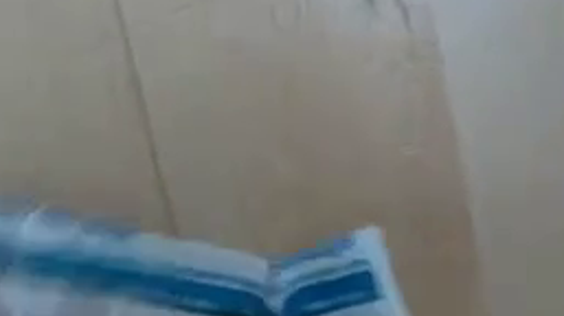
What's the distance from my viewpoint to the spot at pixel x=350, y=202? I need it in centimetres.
Somewhere near 8.3 centimetres.
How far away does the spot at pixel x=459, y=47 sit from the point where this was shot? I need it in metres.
0.087 metres, roughly.
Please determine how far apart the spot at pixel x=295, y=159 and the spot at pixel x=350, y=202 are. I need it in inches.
It's about 0.3 inches.
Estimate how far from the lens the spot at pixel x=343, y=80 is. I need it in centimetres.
Approximately 8.6 centimetres.
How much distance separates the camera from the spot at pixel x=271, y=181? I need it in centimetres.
It's 8.1 centimetres away.
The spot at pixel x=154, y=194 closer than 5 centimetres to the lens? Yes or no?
no
